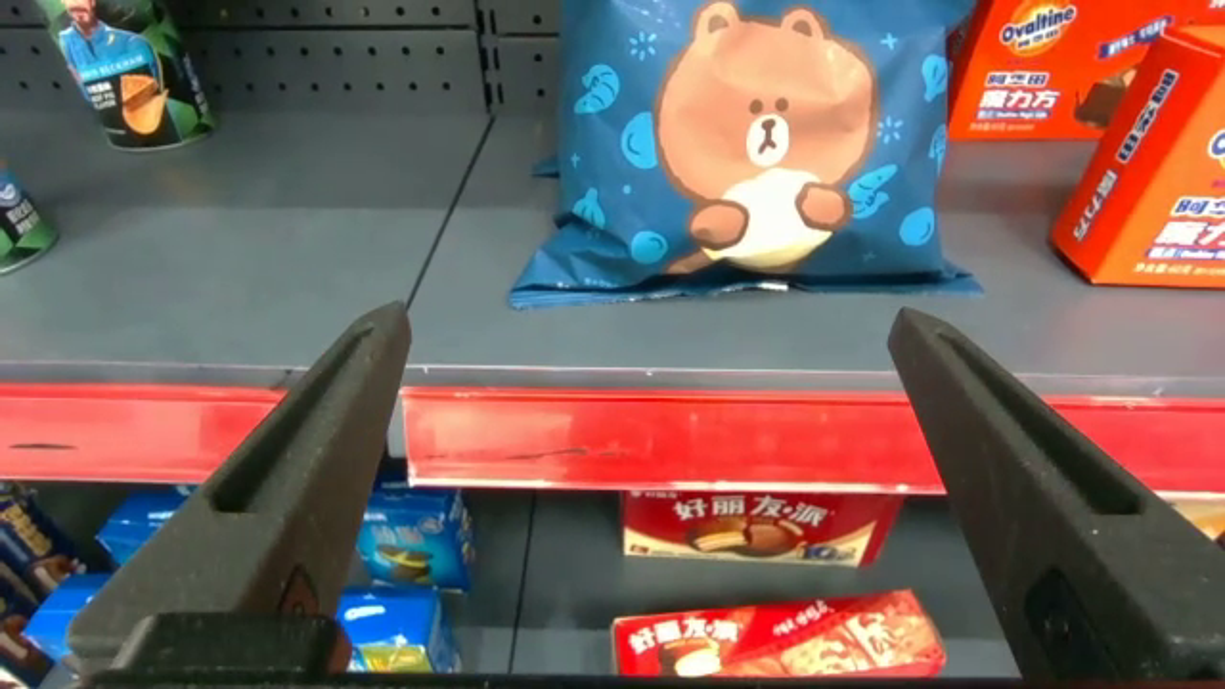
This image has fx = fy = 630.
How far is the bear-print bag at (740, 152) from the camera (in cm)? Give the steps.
Actual size: about 16.5 cm
Edge pixels: (560, 153), (945, 151)
Apparent size = sqrt((945 - 560)^2 + (153 - 151)^2) = 385 px
Depth = focal length * actual size / apparent size = 630 * 16.5 / 385 = 27.0 cm
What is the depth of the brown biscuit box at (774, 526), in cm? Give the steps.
Actual size: about 26.5 cm
Edge pixels: (624, 521), (886, 531)
Apparent size = sqrt((886 - 624)^2 + (531 - 521)^2) = 262 px
Depth = focal length * actual size / apparent size = 630 * 26.5 / 262 = 63.7 cm
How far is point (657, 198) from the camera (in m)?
0.25
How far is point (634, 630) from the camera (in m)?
0.50
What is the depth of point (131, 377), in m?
0.26
